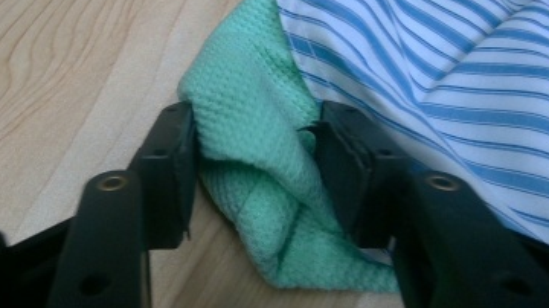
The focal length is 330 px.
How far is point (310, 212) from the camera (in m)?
0.091
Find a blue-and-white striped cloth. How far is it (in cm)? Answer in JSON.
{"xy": [421, 35], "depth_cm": 12.1}
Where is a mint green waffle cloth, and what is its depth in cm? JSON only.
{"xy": [243, 86], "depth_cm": 9.5}
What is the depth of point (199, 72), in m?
0.099
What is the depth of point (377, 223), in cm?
7.4
